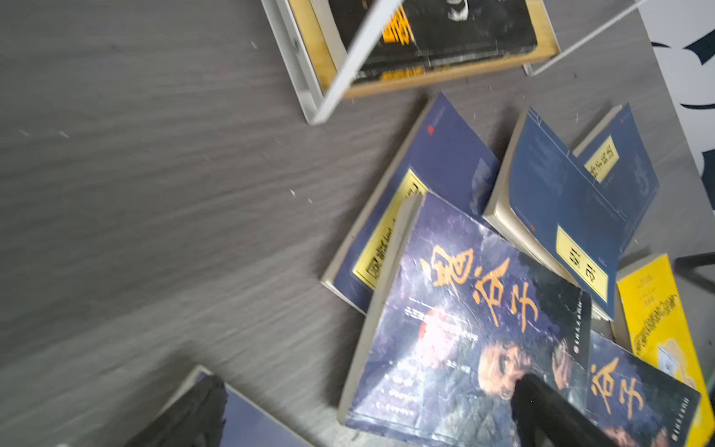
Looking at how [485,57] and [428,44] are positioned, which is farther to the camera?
[485,57]

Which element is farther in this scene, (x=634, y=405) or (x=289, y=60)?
(x=634, y=405)

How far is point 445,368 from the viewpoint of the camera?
8.46 inches

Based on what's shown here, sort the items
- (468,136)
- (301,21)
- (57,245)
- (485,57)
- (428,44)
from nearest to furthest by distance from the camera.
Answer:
1. (57,245)
2. (301,21)
3. (428,44)
4. (485,57)
5. (468,136)

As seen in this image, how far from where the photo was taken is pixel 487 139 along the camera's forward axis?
0.31 meters

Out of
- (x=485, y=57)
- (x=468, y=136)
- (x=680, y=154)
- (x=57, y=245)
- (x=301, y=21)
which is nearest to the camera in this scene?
(x=57, y=245)

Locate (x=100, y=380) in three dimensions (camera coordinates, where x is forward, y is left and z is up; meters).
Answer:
(0.154, 0.127, -0.072)

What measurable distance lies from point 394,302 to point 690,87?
0.75 metres

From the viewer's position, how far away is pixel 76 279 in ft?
0.51

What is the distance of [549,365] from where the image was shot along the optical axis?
0.25 m

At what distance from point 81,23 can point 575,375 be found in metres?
0.42

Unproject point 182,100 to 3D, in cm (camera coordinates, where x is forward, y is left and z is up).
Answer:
(19.0, 10.8, 7.2)

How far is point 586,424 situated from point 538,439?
0.64 inches

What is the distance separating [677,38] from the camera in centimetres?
53.7

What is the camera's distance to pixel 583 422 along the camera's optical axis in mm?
70

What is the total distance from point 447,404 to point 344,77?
0.699ft

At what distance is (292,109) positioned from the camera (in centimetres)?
22.0

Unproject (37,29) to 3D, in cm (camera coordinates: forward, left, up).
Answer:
(16.6, 17.0, 9.6)

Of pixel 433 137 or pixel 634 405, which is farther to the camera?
pixel 634 405

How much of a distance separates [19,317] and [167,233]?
68 millimetres

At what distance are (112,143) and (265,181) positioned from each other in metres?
0.08

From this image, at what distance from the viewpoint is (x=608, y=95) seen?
427 mm

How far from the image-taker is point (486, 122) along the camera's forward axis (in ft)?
1.01
